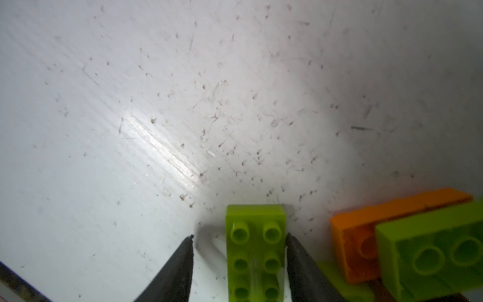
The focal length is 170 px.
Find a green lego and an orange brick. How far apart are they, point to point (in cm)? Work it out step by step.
Green lego: pixel (255, 222), depth ~ 8.8 cm
Orange brick: pixel (353, 225), depth ~ 8.3 cm
Offset across the image ~ 4.7 cm
Depth offset = 8.8 - 8.3 = 0.5 cm
Total distance = sqrt(offset across the image**2 + depth offset**2) = sqrt(4.7**2 + 0.5**2) = 4.7 cm
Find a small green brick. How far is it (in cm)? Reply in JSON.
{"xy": [356, 293], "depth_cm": 8.5}
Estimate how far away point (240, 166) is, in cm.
9.3
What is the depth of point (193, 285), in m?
0.107
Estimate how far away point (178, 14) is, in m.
0.081
